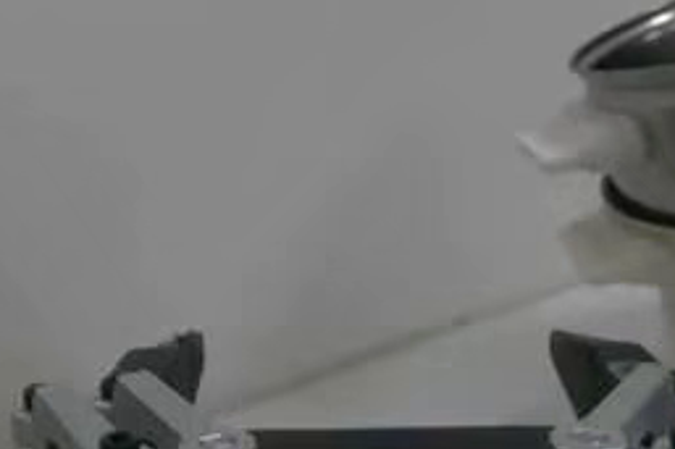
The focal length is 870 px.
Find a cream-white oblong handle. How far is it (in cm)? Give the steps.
Location: (592, 140)
Edges: (539, 164), (631, 118)
Size in pixels = sqrt((631 - 539)**2 + (164 - 118)**2) = 103 px
Physical size ~ 4.5 cm
Distance from the camera = focal length * physical size / size in pixels = 870 * 4.5 / 103 = 38.0 cm
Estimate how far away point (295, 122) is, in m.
0.716
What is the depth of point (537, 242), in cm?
73.4
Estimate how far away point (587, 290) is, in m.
0.715
